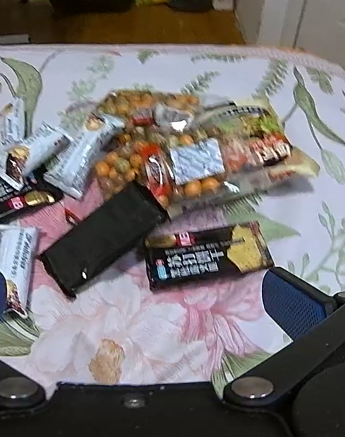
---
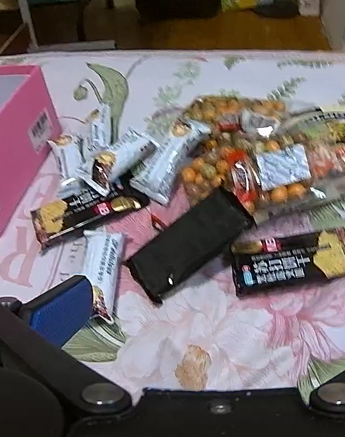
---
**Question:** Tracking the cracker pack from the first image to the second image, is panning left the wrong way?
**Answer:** Yes.

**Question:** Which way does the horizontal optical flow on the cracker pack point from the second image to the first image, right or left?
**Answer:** Left.

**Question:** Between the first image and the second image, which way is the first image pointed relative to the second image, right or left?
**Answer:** Right.

